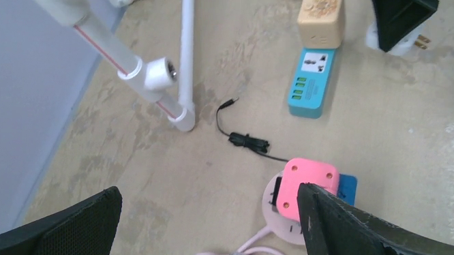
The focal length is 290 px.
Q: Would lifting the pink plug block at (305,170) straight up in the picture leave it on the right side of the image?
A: Yes
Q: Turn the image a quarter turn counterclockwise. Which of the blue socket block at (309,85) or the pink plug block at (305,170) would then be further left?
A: The blue socket block
